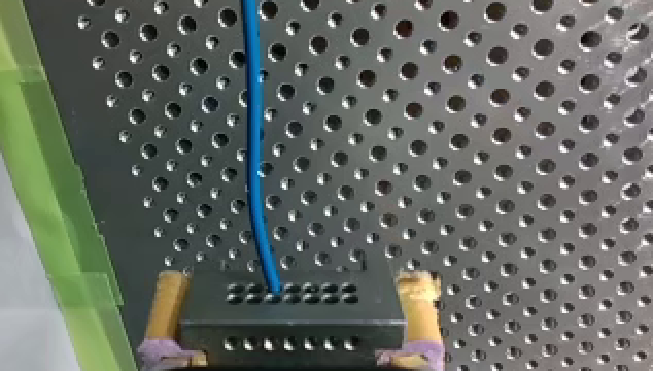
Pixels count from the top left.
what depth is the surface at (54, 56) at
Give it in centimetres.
Roughly 30.7 cm from the viewpoint.
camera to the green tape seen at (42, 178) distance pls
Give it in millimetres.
Maybe 340 mm.
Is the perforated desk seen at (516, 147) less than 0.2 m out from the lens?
no
